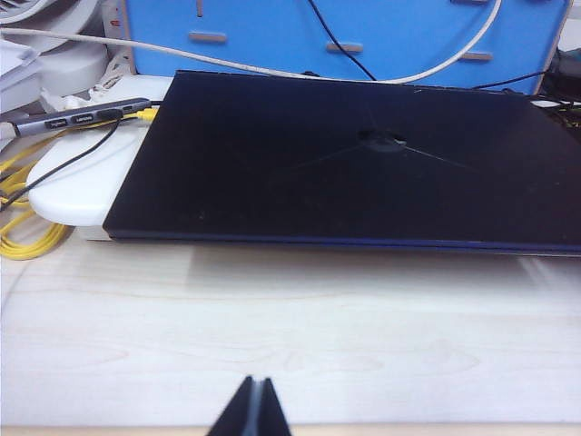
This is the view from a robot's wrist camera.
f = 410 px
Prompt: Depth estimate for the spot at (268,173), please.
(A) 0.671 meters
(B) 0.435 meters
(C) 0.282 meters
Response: C

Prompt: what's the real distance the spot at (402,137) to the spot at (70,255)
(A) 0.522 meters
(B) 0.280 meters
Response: B

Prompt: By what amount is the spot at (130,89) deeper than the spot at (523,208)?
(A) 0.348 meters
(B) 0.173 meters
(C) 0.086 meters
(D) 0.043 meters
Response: B

